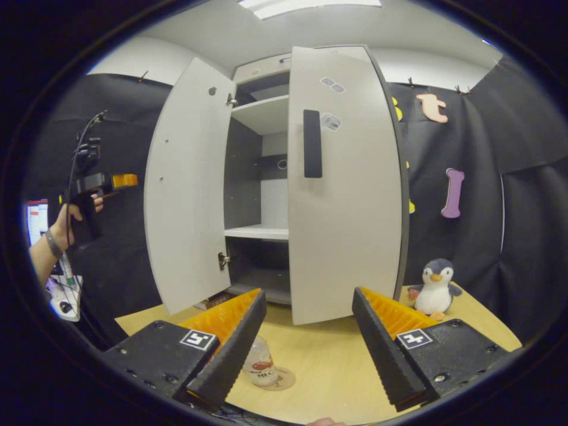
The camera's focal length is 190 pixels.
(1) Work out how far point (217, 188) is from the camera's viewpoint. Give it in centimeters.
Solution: Point (217, 188) sits 43.5 centimeters from the camera.
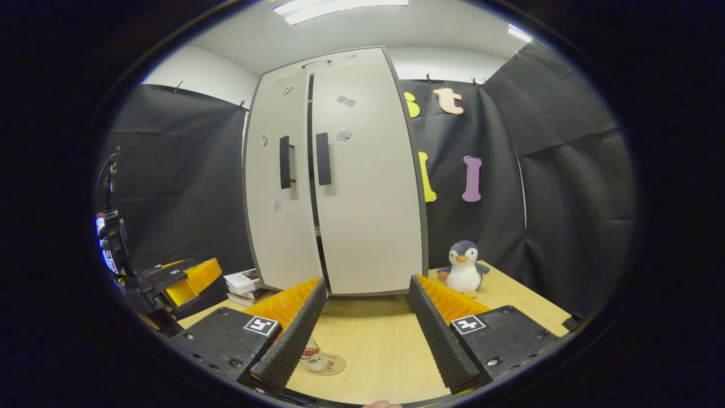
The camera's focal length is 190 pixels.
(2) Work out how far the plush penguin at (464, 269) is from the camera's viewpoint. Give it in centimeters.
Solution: The plush penguin at (464, 269) sits 48.0 centimeters from the camera.
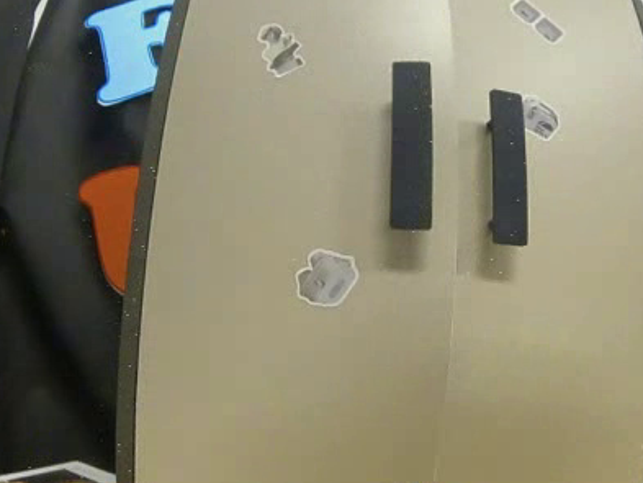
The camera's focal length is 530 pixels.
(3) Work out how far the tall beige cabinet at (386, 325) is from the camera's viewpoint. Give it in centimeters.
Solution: The tall beige cabinet at (386, 325) sits 36.6 centimeters from the camera.
